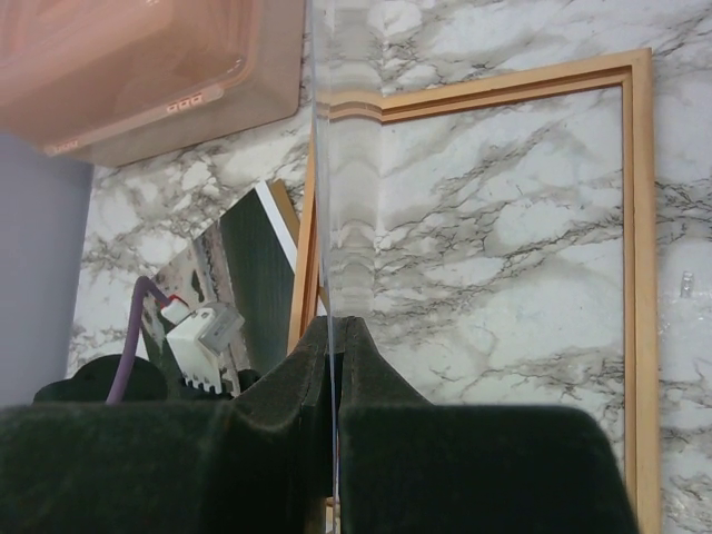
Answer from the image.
Question: Which is the more distant of the spot at <386, 309> and the spot at <664, 150>?
Answer: The spot at <386, 309>

Question: Which is the more distant of the spot at <666, 100> and the spot at <278, 50>?
Answer: The spot at <278, 50>

Question: distance camera the spot at <493, 194>
(in millimetres) No need to be exact.
Answer: Roughly 418 millimeters

Question: distance from the spot at <493, 194> to the spot at <278, 50>? (in millimetres) No need to be exact.
Answer: Roughly 300 millimeters

